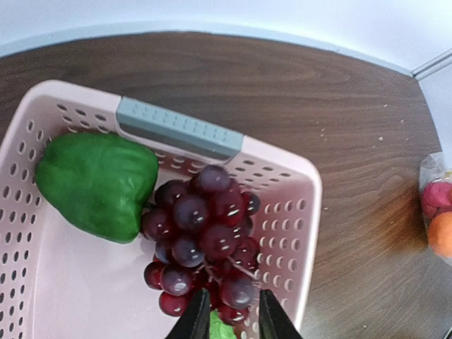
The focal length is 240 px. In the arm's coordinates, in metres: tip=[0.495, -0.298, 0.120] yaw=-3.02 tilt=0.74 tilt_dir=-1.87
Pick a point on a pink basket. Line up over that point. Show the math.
Pink basket: pixel (71, 284)
Going straight down, the gripper lands at: (209, 281)
Error right in the image: about -0.105 m
Error up in the image: about -0.023 m
Image right, in the arm's axes = (cos(yaw), sin(yaw)) = (cos(-3.02), sin(-3.02)) = (-0.993, -0.121)
Image up, in the arm's axes = (-sin(yaw), cos(yaw)) = (0.121, -0.993)
Move = error right * image right + error up * image up = -0.105 * (-0.993, -0.121) + (-0.023) * (0.121, -0.993) = (0.101, 0.036) m
Goal = tip + move = (0.495, -0.298) + (0.101, 0.036) = (0.596, -0.262) m
Length of the move = sqrt(0.101^2 + 0.036^2) = 0.107 m
Lined up before the move (within 0.02 m)? 0.107 >= 0.02, so no
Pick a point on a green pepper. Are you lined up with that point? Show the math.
Green pepper: pixel (97, 178)
Going straight down, the gripper lands at: (209, 281)
Error right in the image: about -0.070 m
Error up in the image: about 0.058 m
Image right, in the arm's axes = (cos(yaw), sin(yaw)) = (cos(-3.02), sin(-3.02)) = (-0.993, -0.121)
Image up, in the arm's axes = (-sin(yaw), cos(yaw)) = (0.121, -0.993)
Move = error right * image right + error up * image up = -0.070 * (-0.993, -0.121) + 0.058 * (0.121, -0.993) = (0.077, -0.049) m
Goal = tip + move = (0.495, -0.298) + (0.077, -0.049) = (0.572, -0.347) m
Length of the move = sqrt(0.077^2 + (-0.049)^2) = 0.091 m
Lined up (within 0.02 m)? 0.091 >= 0.02, so no
